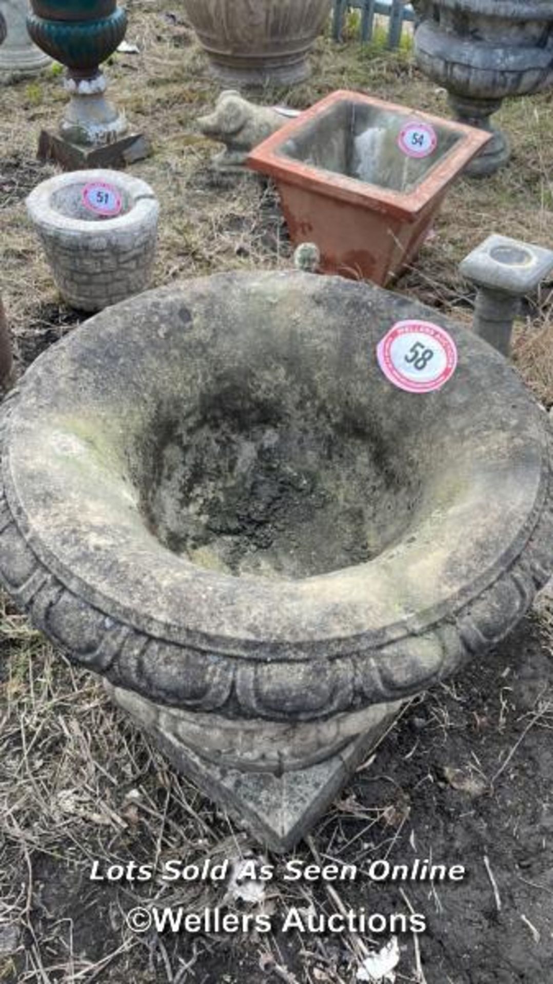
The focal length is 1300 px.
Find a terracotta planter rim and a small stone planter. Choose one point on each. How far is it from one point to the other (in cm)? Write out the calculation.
Terracotta planter rim: at (359, 188), depth ~ 233.8 cm
Small stone planter: at (97, 234), depth ~ 227.4 cm
Offset in the image plane ~ 47.2 cm
Depth offset = 233.8 - 227.4 = 6.4 cm
Distance = sqrt(offset in the image plane**2 + depth offset**2) = sqrt(47.2**2 + 6.4**2) = 47.6 cm
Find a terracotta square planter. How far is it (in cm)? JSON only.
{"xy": [364, 179], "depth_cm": 261.9}
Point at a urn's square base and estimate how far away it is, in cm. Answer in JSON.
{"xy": [272, 792], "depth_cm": 173.4}
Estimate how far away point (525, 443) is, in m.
1.584
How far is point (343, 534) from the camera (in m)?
1.762
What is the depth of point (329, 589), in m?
1.483
